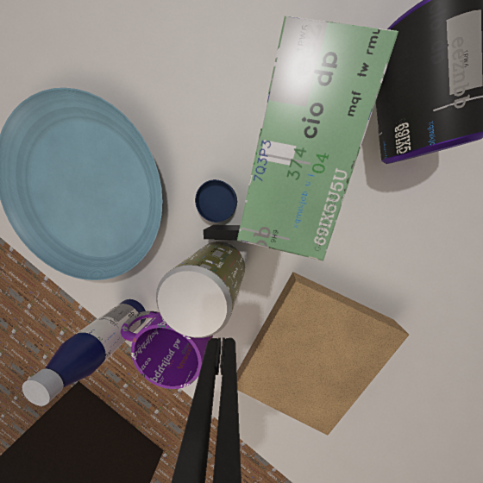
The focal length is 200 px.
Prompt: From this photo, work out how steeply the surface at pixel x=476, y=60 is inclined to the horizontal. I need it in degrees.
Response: 16°

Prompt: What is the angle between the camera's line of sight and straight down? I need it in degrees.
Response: 14°

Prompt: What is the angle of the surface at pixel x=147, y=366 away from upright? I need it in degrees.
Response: 0°

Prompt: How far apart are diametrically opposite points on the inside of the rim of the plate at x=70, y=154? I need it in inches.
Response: 9.7 inches

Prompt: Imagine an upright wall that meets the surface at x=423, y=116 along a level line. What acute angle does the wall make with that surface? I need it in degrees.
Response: 52°

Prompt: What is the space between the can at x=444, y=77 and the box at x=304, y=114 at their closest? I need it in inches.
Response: 2.7 inches

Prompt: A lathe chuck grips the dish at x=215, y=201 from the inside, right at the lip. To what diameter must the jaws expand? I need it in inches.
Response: 2.0 inches

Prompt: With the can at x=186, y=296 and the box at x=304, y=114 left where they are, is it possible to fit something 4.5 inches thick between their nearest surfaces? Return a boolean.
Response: false

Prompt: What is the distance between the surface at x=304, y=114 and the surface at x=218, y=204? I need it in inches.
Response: 7.7 inches

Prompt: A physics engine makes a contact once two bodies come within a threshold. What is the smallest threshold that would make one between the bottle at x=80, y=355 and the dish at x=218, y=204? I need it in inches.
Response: 7.2 inches

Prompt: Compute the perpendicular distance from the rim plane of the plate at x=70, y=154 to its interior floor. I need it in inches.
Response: 0.8 inches

